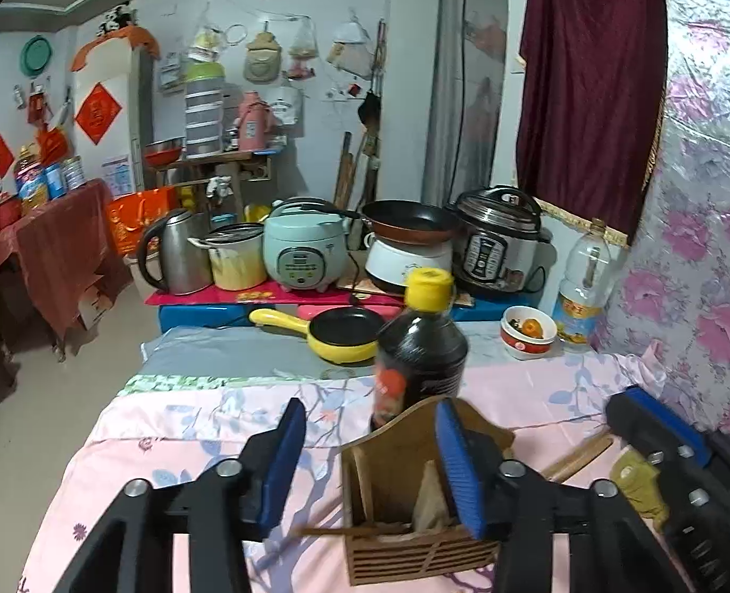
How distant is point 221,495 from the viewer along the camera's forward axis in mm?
67

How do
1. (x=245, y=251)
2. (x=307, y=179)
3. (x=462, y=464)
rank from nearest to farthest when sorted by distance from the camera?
(x=462, y=464) < (x=245, y=251) < (x=307, y=179)

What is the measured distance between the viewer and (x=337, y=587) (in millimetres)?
217

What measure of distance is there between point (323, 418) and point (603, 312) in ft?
2.06

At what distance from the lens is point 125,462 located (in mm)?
315

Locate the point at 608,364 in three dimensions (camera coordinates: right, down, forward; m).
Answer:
(0.486, 0.125, 0.509)

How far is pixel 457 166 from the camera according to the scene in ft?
6.63

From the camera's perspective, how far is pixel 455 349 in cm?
23.8

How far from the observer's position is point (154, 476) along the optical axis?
0.31m

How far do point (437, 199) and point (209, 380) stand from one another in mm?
1968

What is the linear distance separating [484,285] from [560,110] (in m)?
0.56

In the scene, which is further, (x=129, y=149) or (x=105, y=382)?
(x=129, y=149)

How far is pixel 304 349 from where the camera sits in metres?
0.62

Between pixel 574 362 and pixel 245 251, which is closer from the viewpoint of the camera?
pixel 574 362

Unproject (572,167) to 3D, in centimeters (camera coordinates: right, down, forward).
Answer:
(54.6, -35.8, 69.8)

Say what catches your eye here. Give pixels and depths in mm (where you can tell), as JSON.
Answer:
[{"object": "yellow pan", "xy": [339, 334], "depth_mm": 592}, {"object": "dark sauce bottle", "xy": [419, 356], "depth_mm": 232}, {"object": "small bowl", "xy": [528, 332], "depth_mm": 603}, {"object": "slatted wooden utensil holder", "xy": [414, 515]}, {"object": "chopstick", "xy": [339, 532], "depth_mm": 157}]

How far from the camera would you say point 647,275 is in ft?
1.55

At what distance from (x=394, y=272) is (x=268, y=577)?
670 millimetres
